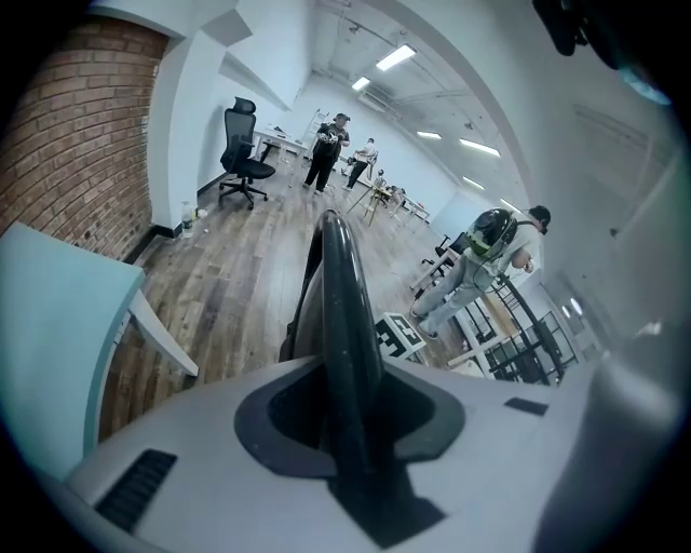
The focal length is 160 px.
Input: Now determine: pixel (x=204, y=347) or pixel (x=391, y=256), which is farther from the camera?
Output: pixel (x=391, y=256)
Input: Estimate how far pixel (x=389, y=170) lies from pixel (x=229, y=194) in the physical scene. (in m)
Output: 5.87 meters
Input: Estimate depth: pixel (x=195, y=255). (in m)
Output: 1.02 meters
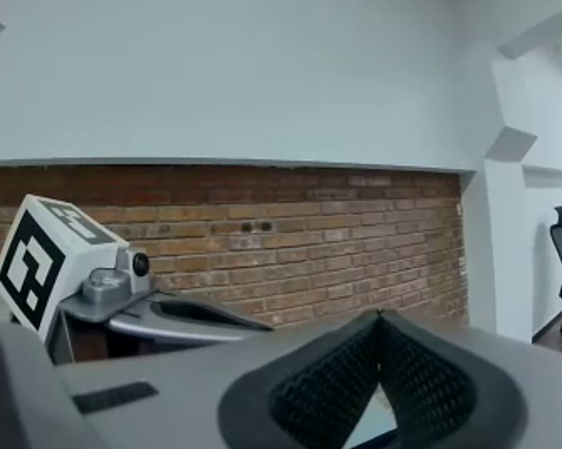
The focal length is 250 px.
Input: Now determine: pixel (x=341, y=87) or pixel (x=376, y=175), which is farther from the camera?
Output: pixel (x=376, y=175)
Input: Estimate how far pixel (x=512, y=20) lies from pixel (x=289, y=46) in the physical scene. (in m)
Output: 1.24 meters
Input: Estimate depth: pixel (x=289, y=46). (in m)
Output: 0.88 meters
